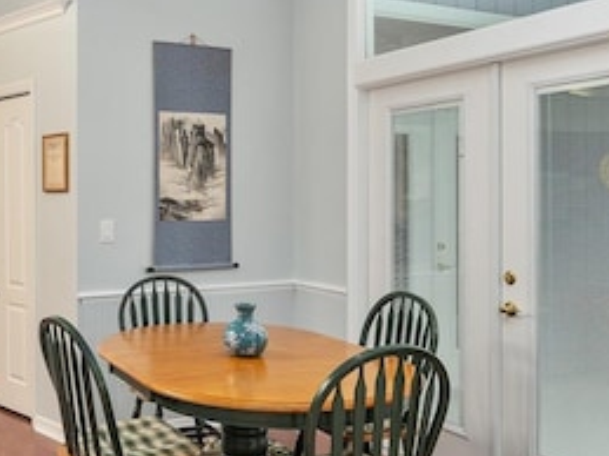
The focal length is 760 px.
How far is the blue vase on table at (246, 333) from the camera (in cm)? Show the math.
Edges: (245, 302), (245, 357)
Actual span ≈ 22.1 cm
Apparent span = 357 - 302 = 55 px
Depth = focal length · actual span / apparent span = 760 · 22.1 / 55 = 305.4 cm
